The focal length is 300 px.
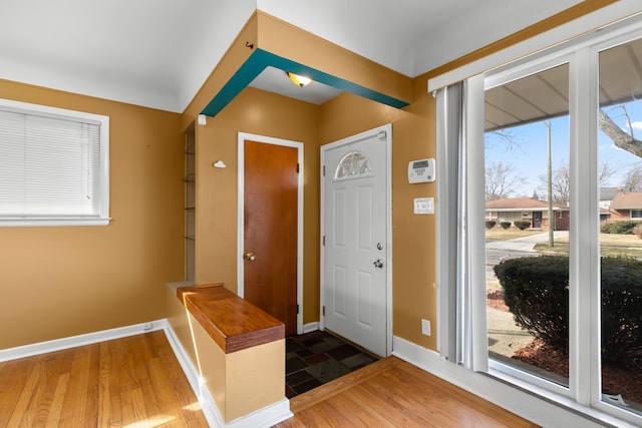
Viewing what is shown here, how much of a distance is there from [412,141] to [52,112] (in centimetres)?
330

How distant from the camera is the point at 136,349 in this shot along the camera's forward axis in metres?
2.90

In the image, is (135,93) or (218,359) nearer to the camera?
(218,359)

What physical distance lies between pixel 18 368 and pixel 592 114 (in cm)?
452

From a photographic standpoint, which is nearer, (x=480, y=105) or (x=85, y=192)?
(x=480, y=105)

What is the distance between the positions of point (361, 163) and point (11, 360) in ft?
12.0

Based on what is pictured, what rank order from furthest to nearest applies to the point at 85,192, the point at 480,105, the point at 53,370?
the point at 85,192 > the point at 53,370 > the point at 480,105

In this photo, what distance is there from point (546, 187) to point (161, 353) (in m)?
3.39

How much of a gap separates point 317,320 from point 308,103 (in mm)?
2648

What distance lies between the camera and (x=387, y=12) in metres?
2.02

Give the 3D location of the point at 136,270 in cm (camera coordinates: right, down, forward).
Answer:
(-197, 60, 324)

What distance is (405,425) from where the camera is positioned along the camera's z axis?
1.83 metres

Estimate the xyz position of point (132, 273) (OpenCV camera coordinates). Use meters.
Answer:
(-2.00, 0.63, 3.21)

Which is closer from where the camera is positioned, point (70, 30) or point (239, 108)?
point (70, 30)

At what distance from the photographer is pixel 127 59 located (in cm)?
267

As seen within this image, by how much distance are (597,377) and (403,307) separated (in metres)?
1.27

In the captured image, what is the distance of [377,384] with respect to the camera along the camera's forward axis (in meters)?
2.26

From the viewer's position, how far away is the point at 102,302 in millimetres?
3062

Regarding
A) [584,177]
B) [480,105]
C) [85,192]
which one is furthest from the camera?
[85,192]

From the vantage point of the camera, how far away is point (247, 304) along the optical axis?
2416 millimetres

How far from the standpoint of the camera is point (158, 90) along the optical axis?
10.8ft

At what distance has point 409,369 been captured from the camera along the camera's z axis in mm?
2453

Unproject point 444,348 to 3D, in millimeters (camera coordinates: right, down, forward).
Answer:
(907, 985, 2215)
